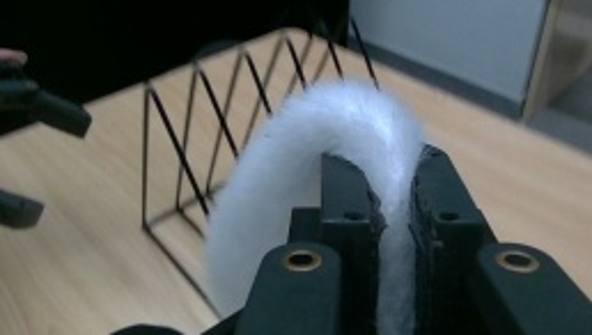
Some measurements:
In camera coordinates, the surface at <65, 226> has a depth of 46 cm.
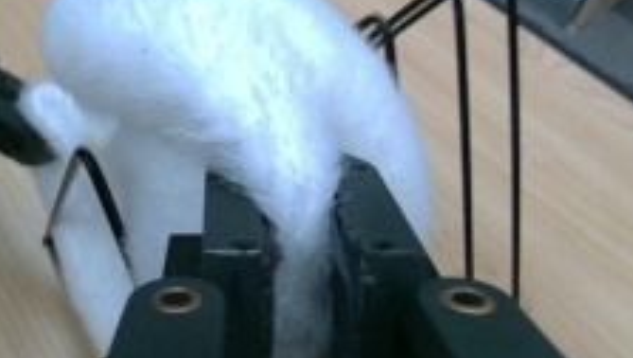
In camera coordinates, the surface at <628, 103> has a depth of 45 cm.
